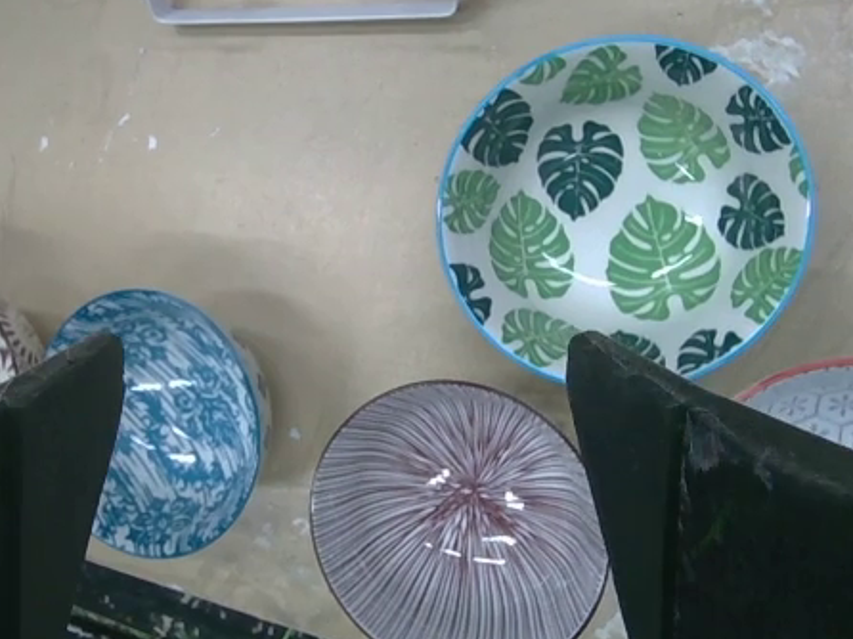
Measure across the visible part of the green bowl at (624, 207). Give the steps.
Actual size ≈ 12.3 cm
Edges: (436, 213), (817, 203)
Size in the image = √((817 − 436)² + (213 − 203)²) = 381 px
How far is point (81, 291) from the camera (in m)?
0.407
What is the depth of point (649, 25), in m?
0.302
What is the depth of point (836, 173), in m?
0.280
